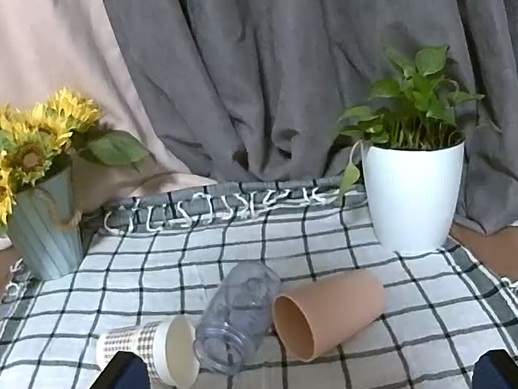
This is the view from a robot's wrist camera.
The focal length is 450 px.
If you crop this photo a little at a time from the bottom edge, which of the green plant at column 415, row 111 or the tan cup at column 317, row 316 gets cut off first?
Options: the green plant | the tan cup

the tan cup

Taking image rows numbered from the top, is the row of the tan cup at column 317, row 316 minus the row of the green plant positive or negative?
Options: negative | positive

positive

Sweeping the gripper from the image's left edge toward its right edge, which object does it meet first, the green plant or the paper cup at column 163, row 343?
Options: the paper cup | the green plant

the paper cup

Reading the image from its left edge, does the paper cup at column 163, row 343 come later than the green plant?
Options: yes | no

no

